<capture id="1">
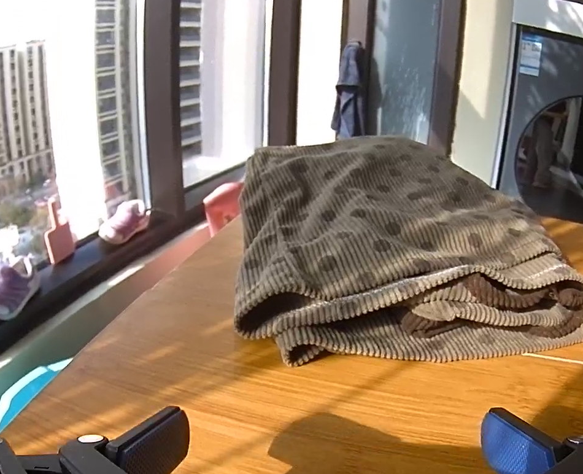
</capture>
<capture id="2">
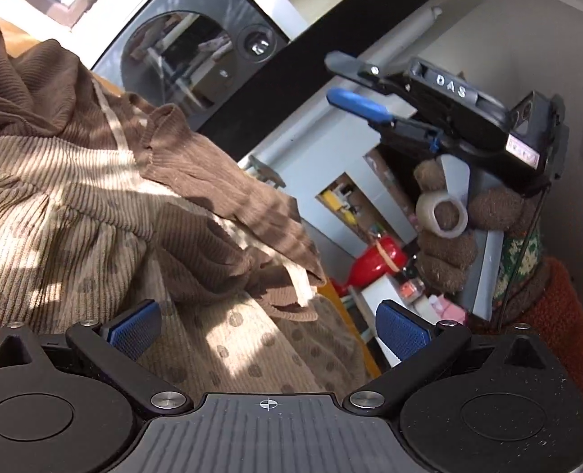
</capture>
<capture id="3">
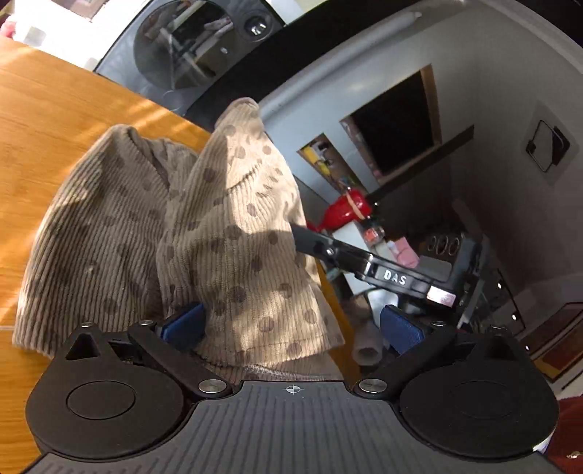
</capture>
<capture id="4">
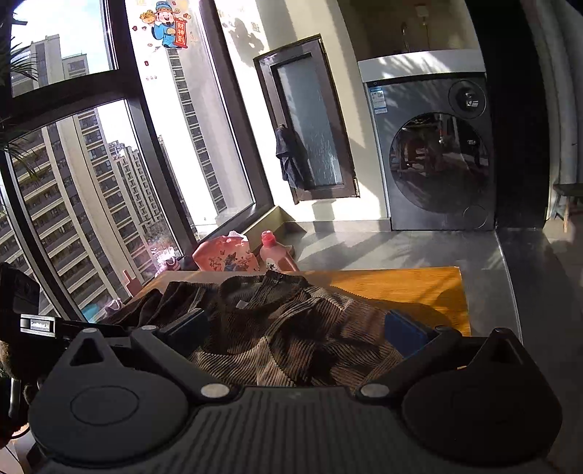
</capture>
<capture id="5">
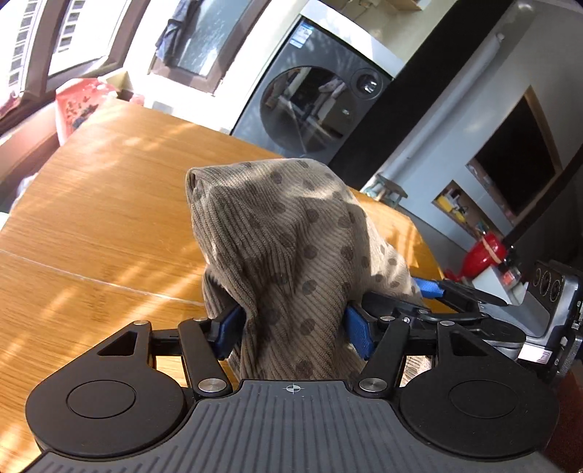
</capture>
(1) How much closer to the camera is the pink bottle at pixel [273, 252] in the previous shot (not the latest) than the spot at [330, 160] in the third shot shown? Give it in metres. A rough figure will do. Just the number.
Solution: 2.03
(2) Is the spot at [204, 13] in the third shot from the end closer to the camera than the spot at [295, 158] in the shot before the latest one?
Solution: yes
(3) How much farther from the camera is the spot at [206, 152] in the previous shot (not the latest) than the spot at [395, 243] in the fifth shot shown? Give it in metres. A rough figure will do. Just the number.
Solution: 1.11
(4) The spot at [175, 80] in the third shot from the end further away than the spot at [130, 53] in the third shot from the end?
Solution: yes
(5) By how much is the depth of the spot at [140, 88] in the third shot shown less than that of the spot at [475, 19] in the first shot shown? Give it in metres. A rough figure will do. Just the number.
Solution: 0.26
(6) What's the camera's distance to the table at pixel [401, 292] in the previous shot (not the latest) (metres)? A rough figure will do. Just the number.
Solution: 0.32
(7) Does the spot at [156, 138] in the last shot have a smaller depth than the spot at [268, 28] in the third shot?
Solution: yes
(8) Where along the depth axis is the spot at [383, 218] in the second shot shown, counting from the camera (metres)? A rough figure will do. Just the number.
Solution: 3.58
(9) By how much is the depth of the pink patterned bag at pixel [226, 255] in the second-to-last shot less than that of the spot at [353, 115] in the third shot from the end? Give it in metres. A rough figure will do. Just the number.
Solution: 1.29
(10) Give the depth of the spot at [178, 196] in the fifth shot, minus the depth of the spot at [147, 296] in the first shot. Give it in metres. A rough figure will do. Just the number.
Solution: -0.07
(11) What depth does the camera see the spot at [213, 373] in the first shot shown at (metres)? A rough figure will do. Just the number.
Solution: 0.22
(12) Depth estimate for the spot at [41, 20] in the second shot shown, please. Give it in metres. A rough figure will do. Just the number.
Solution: 0.90
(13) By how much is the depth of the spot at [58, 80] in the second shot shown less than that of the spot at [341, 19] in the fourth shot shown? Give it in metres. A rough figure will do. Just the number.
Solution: 0.83
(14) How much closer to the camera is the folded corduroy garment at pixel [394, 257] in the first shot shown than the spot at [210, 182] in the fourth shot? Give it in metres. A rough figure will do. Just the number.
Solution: 1.33
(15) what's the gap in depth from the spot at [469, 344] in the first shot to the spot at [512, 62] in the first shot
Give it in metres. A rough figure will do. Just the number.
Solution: 1.08
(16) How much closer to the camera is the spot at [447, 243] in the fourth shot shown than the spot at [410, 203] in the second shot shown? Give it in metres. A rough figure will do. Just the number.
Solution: 2.23
